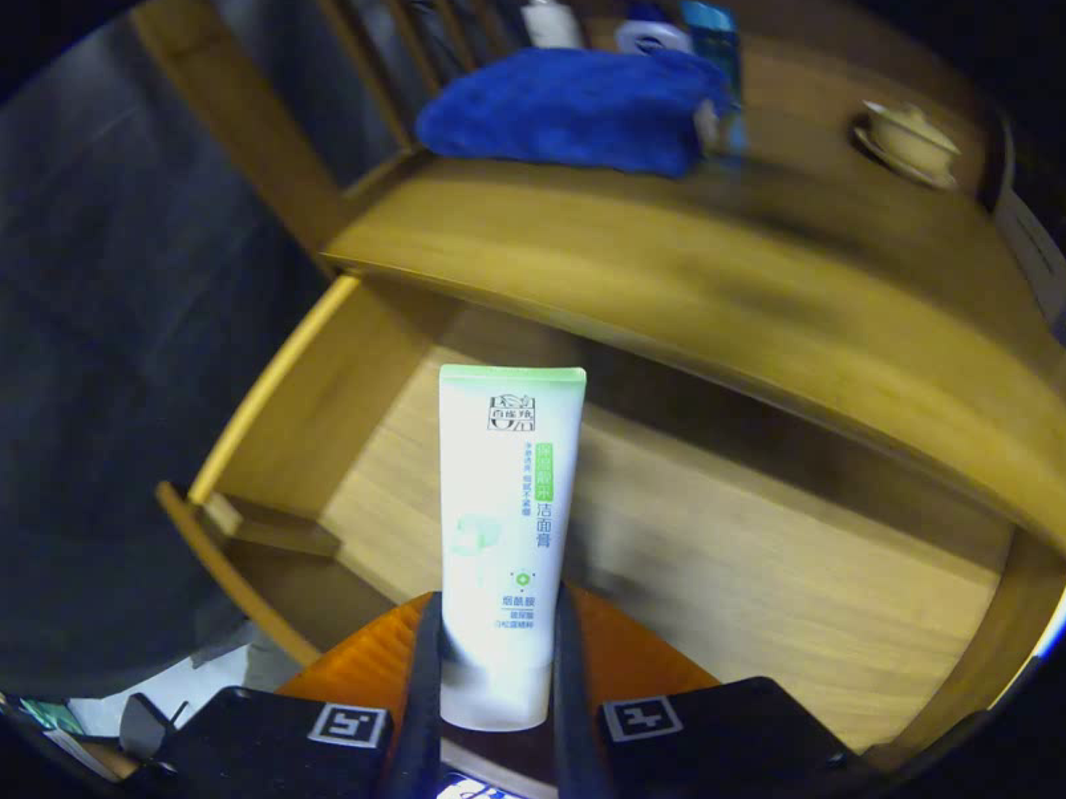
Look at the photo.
<question>Quick check: width of the white tube at <506, 405>? Give it in centimetres. Leave out the unit.</question>
<answer>3.2</answer>
